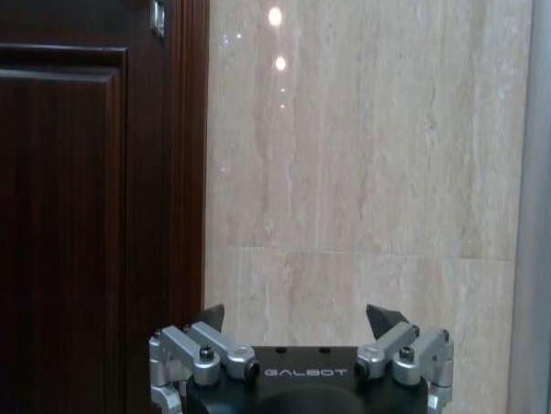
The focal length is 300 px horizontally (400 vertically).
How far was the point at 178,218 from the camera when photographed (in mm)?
465

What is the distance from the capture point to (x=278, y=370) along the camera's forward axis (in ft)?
0.42

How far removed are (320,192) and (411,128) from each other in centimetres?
16.1

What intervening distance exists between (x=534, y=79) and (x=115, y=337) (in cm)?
81.6

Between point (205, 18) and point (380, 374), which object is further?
point (205, 18)

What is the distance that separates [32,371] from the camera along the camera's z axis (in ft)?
2.01

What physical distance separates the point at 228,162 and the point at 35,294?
47.1 cm

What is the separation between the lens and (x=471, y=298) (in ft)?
1.53

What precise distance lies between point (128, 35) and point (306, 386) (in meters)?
0.62

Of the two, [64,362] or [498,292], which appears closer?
[498,292]

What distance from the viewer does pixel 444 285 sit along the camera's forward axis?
46.7 cm

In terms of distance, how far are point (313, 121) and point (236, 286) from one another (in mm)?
232

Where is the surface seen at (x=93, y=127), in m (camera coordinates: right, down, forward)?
(-0.356, -0.117, 0.587)

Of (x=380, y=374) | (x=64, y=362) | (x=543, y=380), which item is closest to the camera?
(x=380, y=374)

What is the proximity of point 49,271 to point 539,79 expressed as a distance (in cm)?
90.5

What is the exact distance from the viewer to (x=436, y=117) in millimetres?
464

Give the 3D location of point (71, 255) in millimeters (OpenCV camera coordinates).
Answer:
(-410, 73, 598)

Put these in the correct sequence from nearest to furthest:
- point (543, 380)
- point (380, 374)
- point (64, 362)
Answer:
1. point (380, 374)
2. point (543, 380)
3. point (64, 362)

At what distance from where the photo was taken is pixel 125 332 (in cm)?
59.9

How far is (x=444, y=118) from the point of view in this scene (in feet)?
1.52

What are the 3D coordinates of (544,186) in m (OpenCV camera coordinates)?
(0.398, -0.022, 0.429)

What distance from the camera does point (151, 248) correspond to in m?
0.59

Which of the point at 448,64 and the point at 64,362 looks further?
the point at 64,362
